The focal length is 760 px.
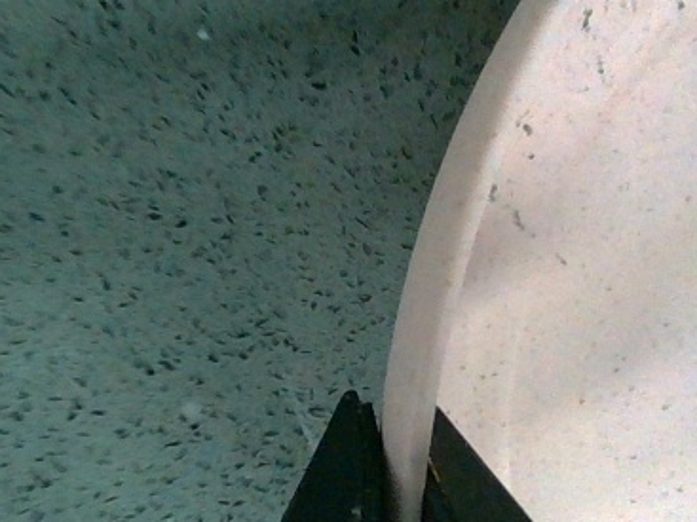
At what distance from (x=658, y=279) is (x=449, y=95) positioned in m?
0.06

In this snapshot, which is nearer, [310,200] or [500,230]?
[500,230]

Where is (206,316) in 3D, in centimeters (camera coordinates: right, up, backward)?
(-3.1, -1.2, -16.4)

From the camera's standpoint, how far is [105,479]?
6.45 inches

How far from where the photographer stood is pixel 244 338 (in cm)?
16.6

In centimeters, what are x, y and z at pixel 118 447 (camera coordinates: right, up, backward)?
(-5.0, -4.1, -16.4)

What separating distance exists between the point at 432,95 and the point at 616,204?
0.06 m

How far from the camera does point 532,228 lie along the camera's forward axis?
118 millimetres

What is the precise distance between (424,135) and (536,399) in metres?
0.07

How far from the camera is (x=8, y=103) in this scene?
154 millimetres

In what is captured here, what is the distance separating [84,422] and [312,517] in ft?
0.34

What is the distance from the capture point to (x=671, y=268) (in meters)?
0.13

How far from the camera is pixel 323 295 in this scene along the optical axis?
168 mm

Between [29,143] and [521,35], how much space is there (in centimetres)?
11.1

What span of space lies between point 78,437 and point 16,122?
69 mm

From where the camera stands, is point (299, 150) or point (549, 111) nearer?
point (549, 111)

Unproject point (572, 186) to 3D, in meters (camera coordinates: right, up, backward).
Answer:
(0.035, 0.012, -0.121)

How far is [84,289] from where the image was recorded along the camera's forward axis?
15.9 centimetres

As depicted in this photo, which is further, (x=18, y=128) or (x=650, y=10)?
(x=18, y=128)

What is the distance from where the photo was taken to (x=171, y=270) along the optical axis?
16.2 cm

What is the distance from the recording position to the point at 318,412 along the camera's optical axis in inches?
6.71
